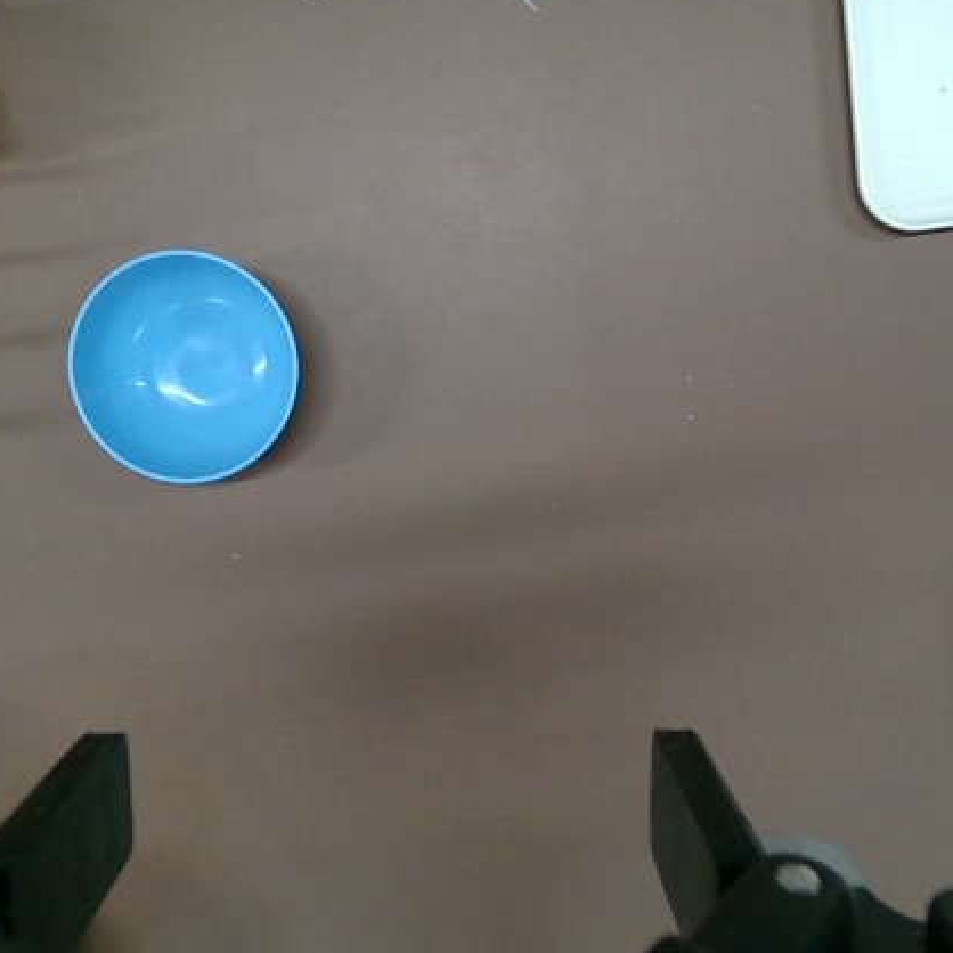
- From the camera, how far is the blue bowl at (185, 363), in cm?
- 55.1 cm, roughly.
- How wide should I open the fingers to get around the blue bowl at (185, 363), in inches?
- Just about 5.3 in.
